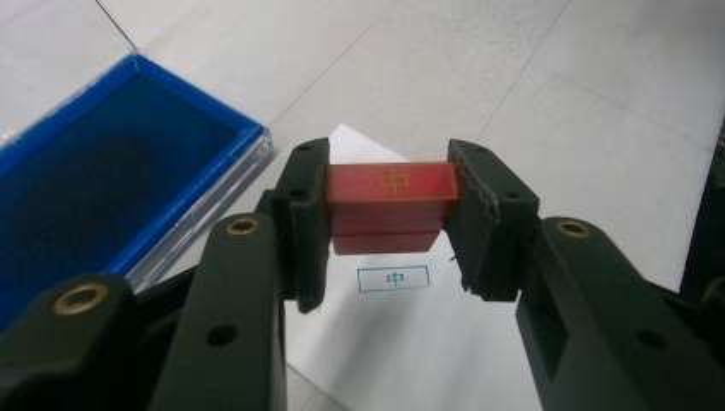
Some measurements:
(1) Quick one: depth of pixel column 161, row 19?
Solution: 8.7 inches
(2) Let me know the depth of the blue ink-pad case at column 103, row 163.
Solution: 6.3 inches
(3) At what distance from the camera does pixel column 301, row 394 appear?
Solution: 5.3 inches
(4) what is distance of pixel column 582, row 268 to the camera
Solution: 2.6 inches
